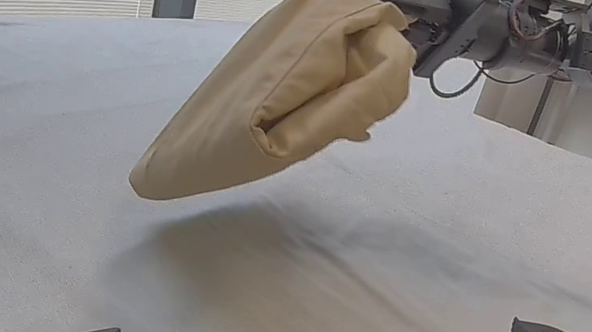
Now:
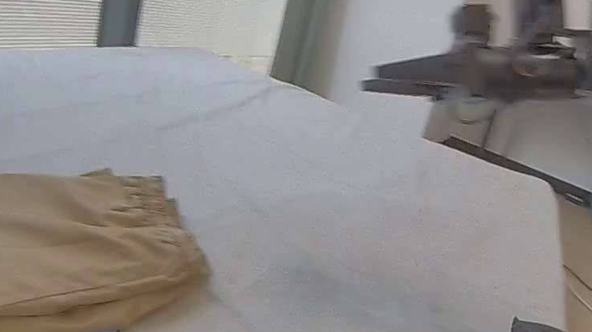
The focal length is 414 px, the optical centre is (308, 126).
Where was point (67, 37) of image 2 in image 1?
[113, 15]
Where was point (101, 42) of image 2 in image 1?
[156, 15]
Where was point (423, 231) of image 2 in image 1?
[499, 198]
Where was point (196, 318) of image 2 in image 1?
[298, 265]
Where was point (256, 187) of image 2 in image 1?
[335, 149]
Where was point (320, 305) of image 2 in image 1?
[416, 258]
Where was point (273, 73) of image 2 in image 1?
hidden
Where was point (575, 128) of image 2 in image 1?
out of view
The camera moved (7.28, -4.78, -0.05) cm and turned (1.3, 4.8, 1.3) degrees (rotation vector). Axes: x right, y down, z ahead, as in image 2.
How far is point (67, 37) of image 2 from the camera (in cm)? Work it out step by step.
In image 1: (113, 15)
Lens distortion: too large to triangulate
Depth ≈ 138.3 cm
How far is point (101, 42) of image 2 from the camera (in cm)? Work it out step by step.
In image 1: (156, 15)
Lens distortion: too large to triangulate
Depth ≈ 148.3 cm
